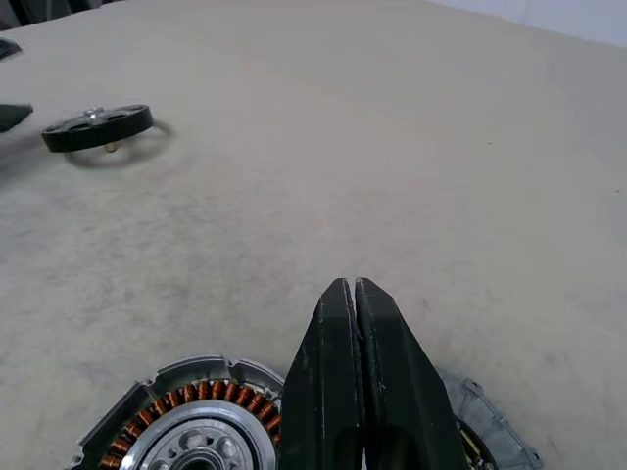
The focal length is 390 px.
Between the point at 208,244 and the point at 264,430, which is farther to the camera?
the point at 208,244

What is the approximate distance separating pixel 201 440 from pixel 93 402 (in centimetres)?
6.2

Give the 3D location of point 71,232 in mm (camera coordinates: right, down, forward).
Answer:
(-154, -1, 248)

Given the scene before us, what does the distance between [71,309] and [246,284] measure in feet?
0.31

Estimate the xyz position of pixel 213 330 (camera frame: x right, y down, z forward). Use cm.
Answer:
(-4.9, 4.8, 19.5)

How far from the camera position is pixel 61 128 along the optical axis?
0.30 meters

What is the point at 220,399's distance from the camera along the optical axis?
5.86 inches

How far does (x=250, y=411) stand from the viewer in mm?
144

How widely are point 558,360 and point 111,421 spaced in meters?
0.19

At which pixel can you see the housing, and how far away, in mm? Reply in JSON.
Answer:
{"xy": [187, 431], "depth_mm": 140}

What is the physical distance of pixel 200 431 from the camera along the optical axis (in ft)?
0.46

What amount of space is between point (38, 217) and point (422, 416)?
0.938ft

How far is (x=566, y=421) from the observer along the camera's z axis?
154mm

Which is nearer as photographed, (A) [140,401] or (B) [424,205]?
(A) [140,401]

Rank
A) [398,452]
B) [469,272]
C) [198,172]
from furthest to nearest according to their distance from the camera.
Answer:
[198,172] > [469,272] > [398,452]

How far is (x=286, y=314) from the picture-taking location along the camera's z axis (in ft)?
0.66

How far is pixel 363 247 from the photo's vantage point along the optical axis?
9.12 inches

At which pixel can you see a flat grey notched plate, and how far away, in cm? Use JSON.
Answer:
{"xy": [485, 420], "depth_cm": 14.7}

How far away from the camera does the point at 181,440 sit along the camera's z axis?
13.9cm
